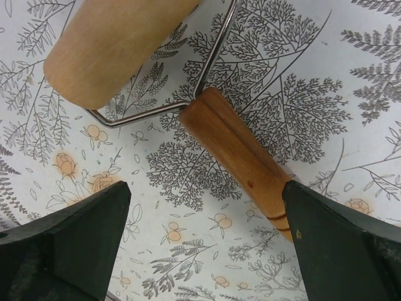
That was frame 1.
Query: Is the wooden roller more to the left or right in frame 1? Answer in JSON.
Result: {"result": "left"}
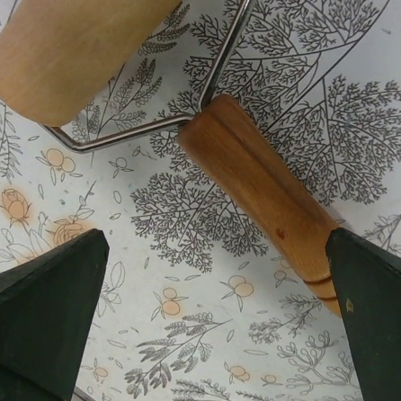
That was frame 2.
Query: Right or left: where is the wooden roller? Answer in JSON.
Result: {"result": "left"}
